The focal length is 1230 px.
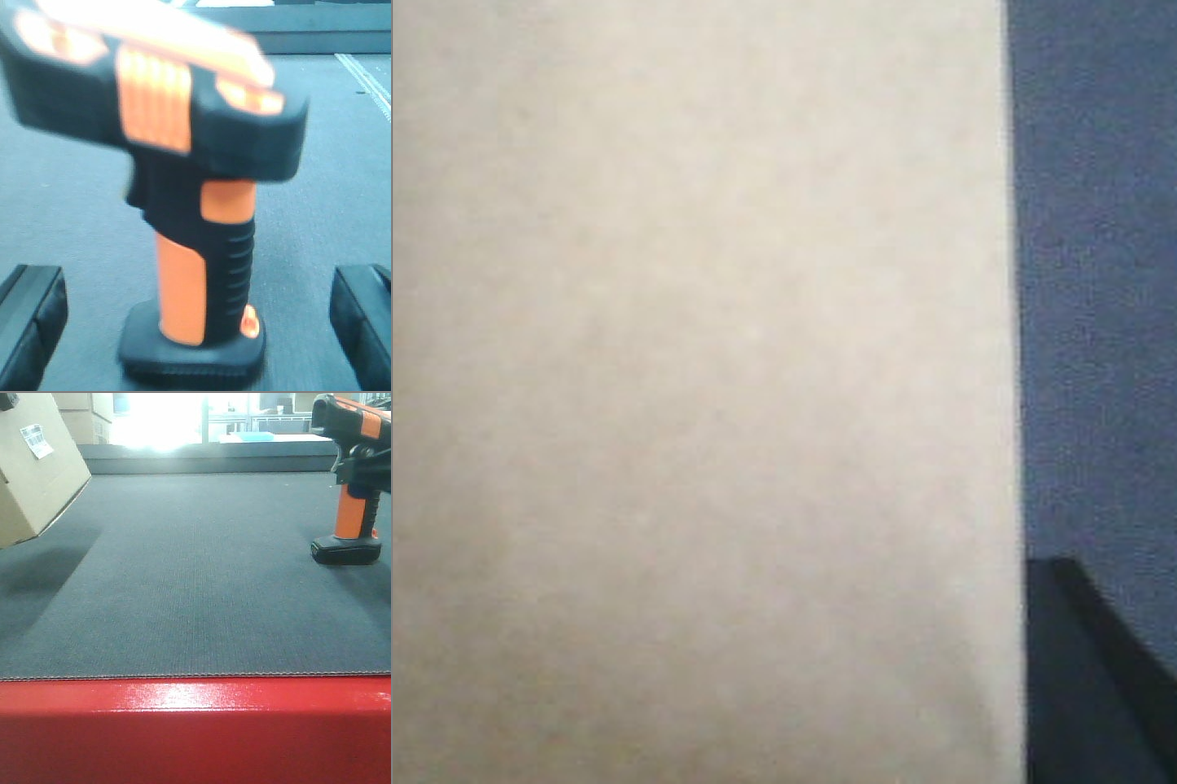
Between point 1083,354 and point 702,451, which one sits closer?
point 702,451

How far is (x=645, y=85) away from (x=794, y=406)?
0.077 feet

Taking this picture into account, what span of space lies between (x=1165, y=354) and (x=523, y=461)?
23.3cm

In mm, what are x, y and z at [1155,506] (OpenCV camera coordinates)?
(82, 25, 294)

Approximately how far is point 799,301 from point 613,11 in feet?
0.07

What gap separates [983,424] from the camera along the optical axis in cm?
8.5

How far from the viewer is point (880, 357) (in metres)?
0.08

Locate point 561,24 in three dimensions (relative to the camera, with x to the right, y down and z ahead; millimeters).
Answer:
(-15, -24, 79)

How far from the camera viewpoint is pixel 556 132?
0.08m

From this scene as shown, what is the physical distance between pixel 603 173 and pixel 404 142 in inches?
0.53

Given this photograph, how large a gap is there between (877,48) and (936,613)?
3.7cm

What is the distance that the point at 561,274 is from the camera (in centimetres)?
8.0

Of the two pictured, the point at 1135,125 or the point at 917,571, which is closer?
the point at 917,571

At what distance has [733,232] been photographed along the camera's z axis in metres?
0.08

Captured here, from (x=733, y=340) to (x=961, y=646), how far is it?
2.5 centimetres

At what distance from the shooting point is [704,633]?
0.08 metres

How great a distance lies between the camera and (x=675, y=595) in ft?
0.27

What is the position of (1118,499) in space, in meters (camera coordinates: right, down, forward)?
(0.073, 0.023, 0.290)

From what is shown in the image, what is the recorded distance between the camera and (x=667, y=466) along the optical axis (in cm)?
8.1

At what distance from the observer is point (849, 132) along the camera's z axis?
0.08 metres

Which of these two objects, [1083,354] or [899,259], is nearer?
[899,259]
